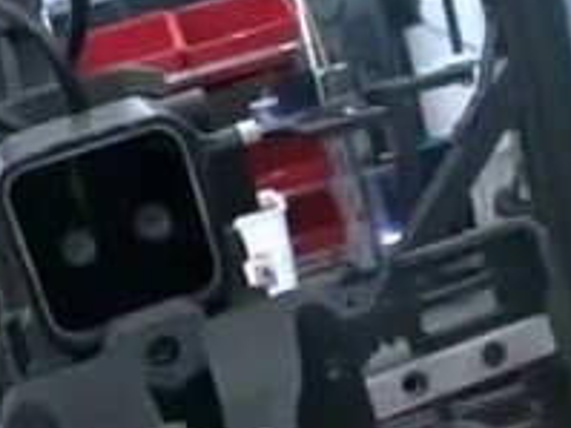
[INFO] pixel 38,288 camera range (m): 0.2
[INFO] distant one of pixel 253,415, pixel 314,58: pixel 314,58
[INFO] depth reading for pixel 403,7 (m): 4.1
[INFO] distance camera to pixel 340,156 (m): 3.9
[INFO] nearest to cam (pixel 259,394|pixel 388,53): pixel 259,394
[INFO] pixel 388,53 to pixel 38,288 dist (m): 3.9
